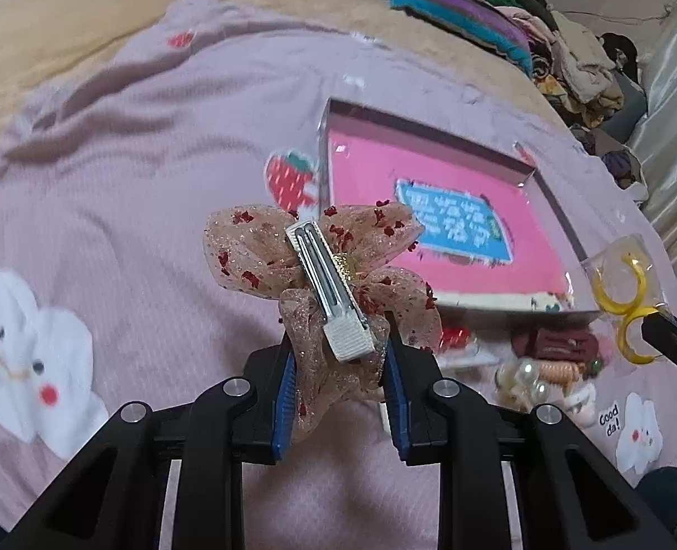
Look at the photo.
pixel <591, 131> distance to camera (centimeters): 134.4
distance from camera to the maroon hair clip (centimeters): 26.8
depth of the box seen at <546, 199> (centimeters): 38.3
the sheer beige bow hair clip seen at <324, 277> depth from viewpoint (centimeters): 10.3
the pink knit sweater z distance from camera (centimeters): not found
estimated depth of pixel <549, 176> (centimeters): 47.3
